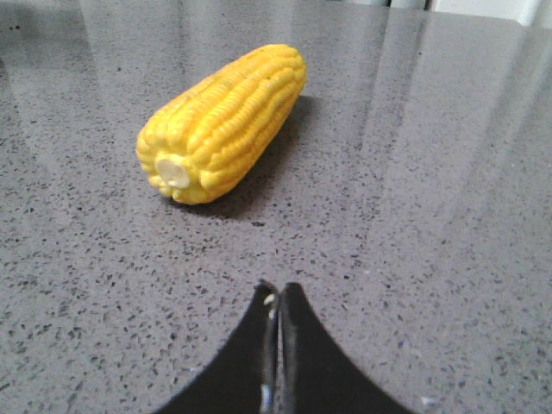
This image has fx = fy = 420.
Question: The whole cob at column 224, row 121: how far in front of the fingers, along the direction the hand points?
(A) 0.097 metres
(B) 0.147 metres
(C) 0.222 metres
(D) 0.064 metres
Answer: (A) 0.097 metres

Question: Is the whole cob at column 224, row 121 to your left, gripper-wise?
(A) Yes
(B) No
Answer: (A) Yes

